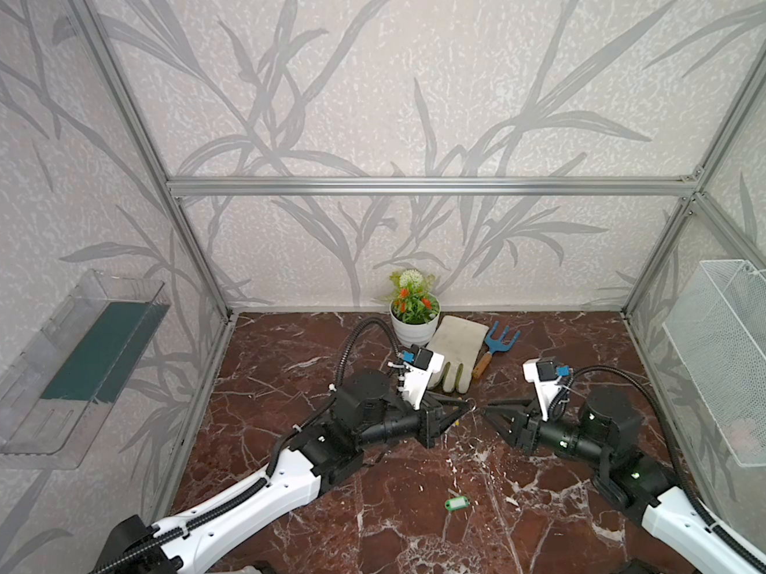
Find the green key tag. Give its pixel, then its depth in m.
(453, 503), 0.880 m
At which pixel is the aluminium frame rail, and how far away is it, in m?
(176, 184), 0.959 m
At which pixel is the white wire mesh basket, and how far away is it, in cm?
(760, 403), 79.5 cm
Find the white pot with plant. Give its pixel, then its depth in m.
(415, 307), 1.028 m
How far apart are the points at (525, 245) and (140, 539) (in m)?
1.03
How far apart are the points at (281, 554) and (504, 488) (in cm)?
46.7
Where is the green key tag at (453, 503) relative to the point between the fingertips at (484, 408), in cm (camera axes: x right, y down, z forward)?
-3.5, 22.0, 15.9
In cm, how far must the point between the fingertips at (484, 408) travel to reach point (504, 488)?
28.0
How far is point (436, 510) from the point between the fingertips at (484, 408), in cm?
28.8
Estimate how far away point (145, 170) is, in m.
0.91
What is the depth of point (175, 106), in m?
0.85
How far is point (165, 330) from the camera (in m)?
1.01
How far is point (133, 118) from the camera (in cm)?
84.1
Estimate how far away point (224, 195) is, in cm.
100.8
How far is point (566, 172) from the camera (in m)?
0.98
